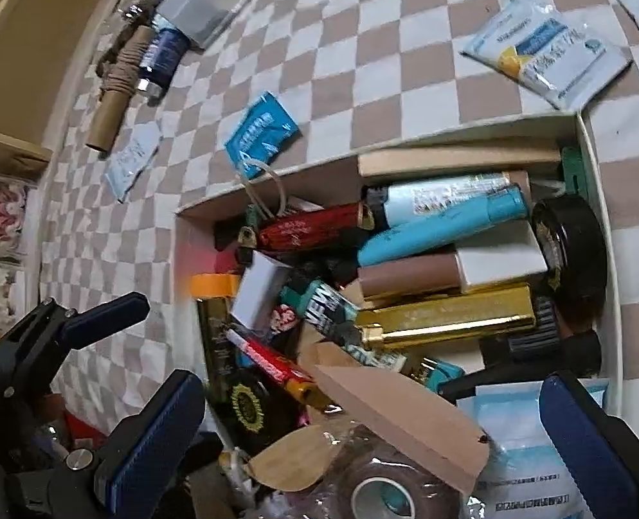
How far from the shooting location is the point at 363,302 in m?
0.19

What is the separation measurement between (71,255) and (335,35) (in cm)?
48.4

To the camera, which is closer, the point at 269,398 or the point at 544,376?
the point at 544,376

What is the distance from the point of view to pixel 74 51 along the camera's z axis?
822mm

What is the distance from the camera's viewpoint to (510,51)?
0.20 meters

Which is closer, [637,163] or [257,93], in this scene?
[637,163]

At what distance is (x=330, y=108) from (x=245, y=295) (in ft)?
0.50

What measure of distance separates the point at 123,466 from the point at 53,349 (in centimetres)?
15.8

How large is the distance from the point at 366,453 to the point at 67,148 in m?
0.77

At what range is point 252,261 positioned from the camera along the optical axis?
24.5 centimetres

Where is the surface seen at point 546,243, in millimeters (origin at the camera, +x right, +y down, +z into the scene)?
(98, -7, 152)

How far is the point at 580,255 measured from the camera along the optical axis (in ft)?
0.43

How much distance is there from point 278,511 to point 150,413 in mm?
190

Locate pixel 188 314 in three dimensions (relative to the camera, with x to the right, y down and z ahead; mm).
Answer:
(-98, 40, 284)

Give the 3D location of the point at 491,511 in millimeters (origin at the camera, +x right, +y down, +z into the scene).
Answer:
(68, 106, 130)

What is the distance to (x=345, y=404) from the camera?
167mm

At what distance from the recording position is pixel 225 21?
0.43m

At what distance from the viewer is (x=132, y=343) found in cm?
37.8

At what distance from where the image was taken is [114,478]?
6.5 cm

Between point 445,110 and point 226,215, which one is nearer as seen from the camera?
point 445,110

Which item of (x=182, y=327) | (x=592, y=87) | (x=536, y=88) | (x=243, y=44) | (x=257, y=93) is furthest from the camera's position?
(x=243, y=44)

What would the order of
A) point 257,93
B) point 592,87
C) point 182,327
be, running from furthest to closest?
point 257,93, point 182,327, point 592,87

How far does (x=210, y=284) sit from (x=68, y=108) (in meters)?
0.69
